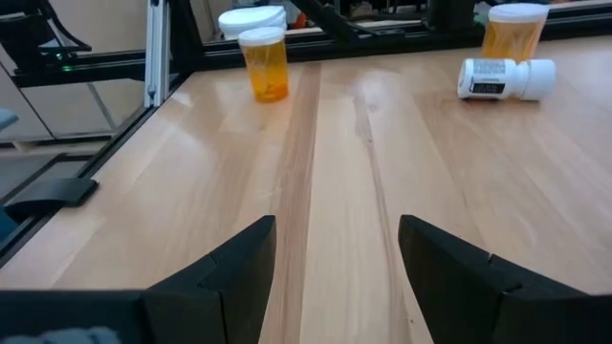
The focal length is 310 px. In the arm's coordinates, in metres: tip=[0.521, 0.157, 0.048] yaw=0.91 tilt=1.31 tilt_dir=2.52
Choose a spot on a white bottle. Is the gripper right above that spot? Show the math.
White bottle: at (493, 79)
Where the gripper would land: (346, 311)
Offset right in the picture ≈ 0.144 m
Offset up in the picture ≈ 0.182 m
Picture right, in the arm's axes = (cos(yaw), sin(yaw)) = (cos(0.91), sin(0.91)) = (0.614, 0.790)
Picture up, in the arm's axes = (-sin(yaw), cos(yaw)) = (-0.790, 0.614)
Move = offset right × picture right + offset up × picture up = 0.144 × (0.614, 0.790) + 0.182 × (-0.790, 0.614) = (-0.055, 0.226) m
New position = tip + move = (0.521, 0.157) + (-0.055, 0.226) = (0.466, 0.383) m
Distance to move = √((-0.055)² + 0.226²) = 0.233 m
Lined up (within 0.02 m)? 0.233 ≥ 0.02, so no
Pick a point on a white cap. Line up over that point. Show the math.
White cap: at (264, 36)
Where the gripper would land: (346, 311)
Offset right in the picture ≈ -0.051 m
Offset up in the picture ≈ 0.238 m
Picture right, in the arm's axes = (cos(yaw), sin(yaw)) = (cos(0.91), sin(0.91)) = (0.614, 0.790)
Picture up, in the arm's axes = (-sin(yaw), cos(yaw)) = (-0.790, 0.614)
Move = offset right × picture right + offset up × picture up = -0.051 × (0.614, 0.790) + 0.238 × (-0.790, 0.614) = (-0.219, 0.106) m
New position = tip + move = (0.521, 0.157) + (-0.219, 0.106) = (0.302, 0.263) m
Distance to move = √((-0.219)² + 0.106²) = 0.243 m
Lined up to begin with (within 0.02 m)? 0.243 ≥ 0.02, so no
